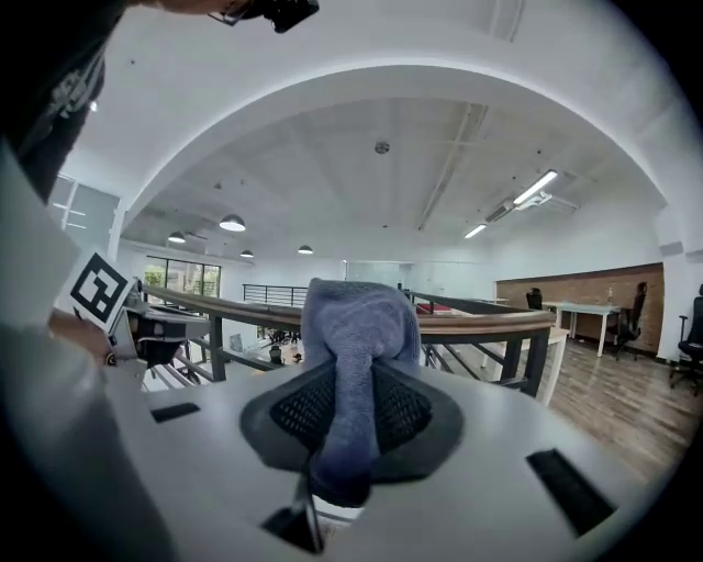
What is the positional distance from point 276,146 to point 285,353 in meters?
7.905

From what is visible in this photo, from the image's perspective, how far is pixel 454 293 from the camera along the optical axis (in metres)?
5.741

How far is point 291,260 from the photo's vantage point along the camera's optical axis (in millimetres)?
7448

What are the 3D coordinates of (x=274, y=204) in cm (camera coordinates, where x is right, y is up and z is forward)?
(-251.8, 231.3, 475.8)

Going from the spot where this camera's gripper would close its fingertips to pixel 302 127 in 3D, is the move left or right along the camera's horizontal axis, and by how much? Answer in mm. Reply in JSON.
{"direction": "left", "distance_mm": 832}

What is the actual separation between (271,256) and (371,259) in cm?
467.1

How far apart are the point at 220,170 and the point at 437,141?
14.879 ft

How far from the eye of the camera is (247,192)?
3.908m

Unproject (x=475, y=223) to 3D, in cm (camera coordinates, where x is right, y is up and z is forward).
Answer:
(425.0, 187.1, 486.4)

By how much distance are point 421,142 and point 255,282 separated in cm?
874.9

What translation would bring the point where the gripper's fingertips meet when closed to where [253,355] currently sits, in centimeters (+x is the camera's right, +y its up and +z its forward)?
(-534.5, -414.6, 752.7)

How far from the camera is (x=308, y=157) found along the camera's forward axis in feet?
9.473

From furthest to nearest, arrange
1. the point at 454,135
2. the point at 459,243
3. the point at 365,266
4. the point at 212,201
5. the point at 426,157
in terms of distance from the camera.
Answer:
1. the point at 365,266
2. the point at 459,243
3. the point at 212,201
4. the point at 426,157
5. the point at 454,135

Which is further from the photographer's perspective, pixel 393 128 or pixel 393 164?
pixel 393 164

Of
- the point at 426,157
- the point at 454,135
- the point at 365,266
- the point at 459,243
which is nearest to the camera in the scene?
the point at 454,135

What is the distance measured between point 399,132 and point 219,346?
3.418 m

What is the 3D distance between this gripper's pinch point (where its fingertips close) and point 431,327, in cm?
40.4

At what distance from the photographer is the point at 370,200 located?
4.627 m

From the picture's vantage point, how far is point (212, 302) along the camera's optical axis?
0.599 m

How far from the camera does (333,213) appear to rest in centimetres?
557.8

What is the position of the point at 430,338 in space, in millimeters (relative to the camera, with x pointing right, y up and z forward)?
(218, -175, 428)

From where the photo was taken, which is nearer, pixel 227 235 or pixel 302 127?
pixel 302 127

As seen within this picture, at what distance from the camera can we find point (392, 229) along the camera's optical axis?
6376 millimetres

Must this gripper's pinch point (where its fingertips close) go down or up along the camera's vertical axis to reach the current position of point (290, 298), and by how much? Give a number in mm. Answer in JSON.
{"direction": "down", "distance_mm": 916}

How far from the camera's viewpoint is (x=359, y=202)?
4.798 metres

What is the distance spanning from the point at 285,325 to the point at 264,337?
1130.4 centimetres
